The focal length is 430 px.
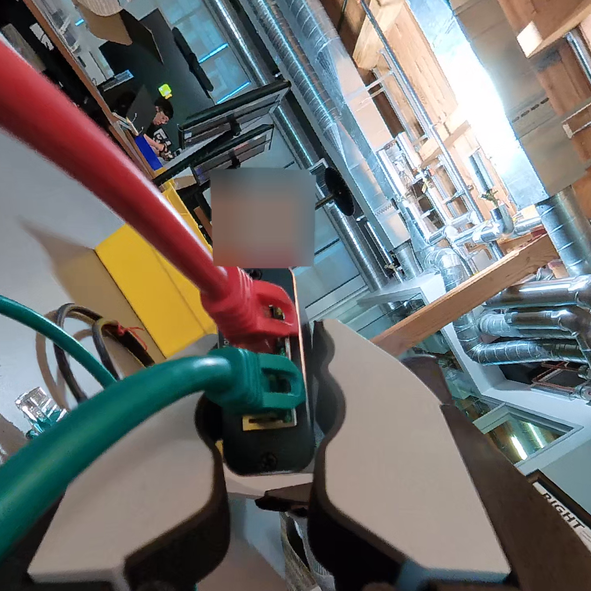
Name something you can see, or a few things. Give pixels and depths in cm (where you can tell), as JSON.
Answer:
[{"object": "small black switch", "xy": [275, 453], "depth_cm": 10.3}, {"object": "red ethernet cord", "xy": [250, 311]}, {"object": "green ethernet cord", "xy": [261, 383]}]

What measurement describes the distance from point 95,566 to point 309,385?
73 millimetres

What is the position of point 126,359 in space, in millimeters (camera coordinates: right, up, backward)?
(-135, -55, -332)

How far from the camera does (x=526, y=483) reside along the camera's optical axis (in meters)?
0.074

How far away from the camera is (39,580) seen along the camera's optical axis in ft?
0.177

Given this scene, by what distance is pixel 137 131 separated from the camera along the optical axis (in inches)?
155.90

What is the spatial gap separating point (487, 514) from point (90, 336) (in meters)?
0.287

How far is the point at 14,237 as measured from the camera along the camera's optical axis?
0.915ft

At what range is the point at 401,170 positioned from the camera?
16.604 ft

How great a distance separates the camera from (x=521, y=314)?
10.687 feet

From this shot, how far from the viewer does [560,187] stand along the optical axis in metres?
2.699

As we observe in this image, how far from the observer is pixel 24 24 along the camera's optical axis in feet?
7.544

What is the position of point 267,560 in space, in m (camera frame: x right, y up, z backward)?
(-0.026, -0.239, -0.349)
